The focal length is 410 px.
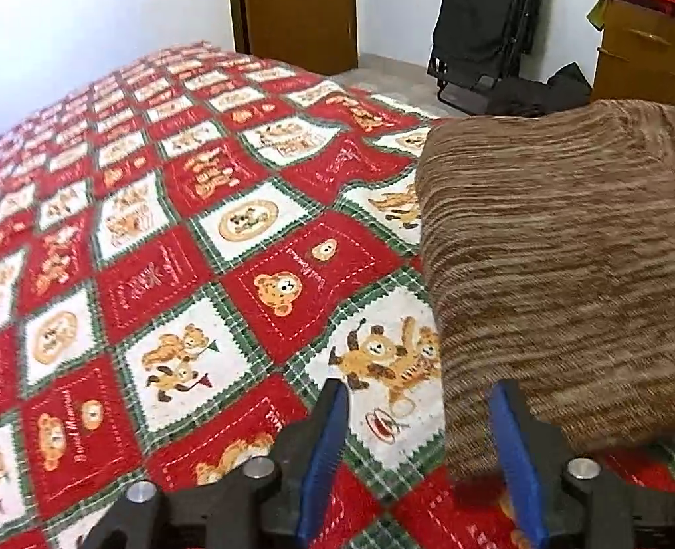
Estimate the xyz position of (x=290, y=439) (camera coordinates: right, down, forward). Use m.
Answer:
(-0.013, 0.040, 0.094)

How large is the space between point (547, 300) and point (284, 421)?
5.27 inches

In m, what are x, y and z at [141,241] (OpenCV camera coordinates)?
(-0.179, -0.030, 0.339)

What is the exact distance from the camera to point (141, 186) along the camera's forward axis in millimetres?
419

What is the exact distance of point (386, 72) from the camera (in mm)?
2514

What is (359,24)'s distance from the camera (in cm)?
255.6

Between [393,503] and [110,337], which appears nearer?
[393,503]

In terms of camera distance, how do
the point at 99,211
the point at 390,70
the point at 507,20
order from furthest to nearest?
the point at 390,70, the point at 507,20, the point at 99,211

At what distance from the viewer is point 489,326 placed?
5.94 inches

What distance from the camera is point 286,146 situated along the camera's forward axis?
0.425 meters

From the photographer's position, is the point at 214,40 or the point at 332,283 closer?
the point at 332,283

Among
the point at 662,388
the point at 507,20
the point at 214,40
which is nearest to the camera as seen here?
the point at 662,388

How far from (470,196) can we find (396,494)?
0.479 feet

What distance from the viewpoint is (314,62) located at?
2487mm

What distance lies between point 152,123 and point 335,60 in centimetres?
235.4

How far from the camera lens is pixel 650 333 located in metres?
0.129

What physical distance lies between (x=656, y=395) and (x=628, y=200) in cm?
10.0

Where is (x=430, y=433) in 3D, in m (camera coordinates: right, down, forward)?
(0.039, 0.069, 0.166)

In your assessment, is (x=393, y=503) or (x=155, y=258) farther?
(x=155, y=258)

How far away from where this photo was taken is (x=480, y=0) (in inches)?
59.50

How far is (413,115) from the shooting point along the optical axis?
452mm

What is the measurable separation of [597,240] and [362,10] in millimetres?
2951

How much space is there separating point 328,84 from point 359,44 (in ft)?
8.305
